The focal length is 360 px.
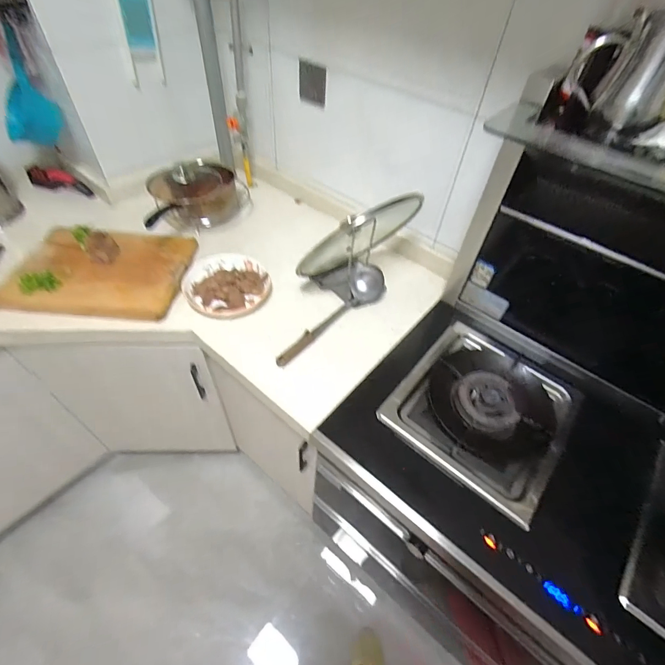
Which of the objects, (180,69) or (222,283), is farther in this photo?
(180,69)

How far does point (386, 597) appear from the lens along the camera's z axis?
117.1 centimetres

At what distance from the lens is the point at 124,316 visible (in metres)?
0.832

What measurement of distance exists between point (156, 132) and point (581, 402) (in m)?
1.339

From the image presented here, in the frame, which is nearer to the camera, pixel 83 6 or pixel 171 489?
pixel 83 6

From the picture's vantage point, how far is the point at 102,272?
2.903 feet

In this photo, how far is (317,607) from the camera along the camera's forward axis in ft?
3.874

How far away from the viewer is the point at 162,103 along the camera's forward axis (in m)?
1.082

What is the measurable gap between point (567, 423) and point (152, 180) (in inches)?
45.29

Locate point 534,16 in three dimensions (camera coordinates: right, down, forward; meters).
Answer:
(0.327, -0.513, 0.592)

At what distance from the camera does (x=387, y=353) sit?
0.809m

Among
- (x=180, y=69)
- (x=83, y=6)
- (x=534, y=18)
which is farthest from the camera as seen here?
(x=180, y=69)

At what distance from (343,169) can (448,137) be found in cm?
31.1

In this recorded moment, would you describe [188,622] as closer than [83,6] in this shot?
No

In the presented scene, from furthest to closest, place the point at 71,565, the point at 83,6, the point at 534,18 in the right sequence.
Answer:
the point at 71,565, the point at 83,6, the point at 534,18

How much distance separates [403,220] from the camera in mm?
844

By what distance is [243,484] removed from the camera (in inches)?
52.51

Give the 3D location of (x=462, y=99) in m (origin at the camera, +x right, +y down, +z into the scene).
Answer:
(0.267, -0.480, 0.751)

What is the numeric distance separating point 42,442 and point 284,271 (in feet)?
3.092

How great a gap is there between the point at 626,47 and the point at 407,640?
1464 mm

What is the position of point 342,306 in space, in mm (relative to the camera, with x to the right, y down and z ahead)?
(25, -63, 893)

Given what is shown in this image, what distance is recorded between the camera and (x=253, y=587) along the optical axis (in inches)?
46.94

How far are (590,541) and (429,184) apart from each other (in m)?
0.792
